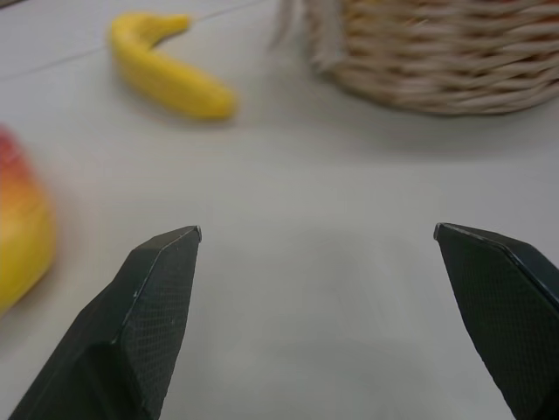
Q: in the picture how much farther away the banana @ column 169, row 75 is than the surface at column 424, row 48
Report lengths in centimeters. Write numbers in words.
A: Four centimetres
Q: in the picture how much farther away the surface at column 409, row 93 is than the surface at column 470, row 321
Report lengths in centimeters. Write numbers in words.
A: Twelve centimetres
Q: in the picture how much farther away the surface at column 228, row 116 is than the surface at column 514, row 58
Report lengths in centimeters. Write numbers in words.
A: Six centimetres
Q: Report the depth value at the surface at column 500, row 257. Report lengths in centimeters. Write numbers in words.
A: Seven centimetres
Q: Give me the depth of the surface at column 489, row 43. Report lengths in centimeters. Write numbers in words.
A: Seventeen centimetres
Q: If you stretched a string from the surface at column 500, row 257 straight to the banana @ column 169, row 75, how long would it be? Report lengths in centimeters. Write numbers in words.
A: Twenty-two centimetres
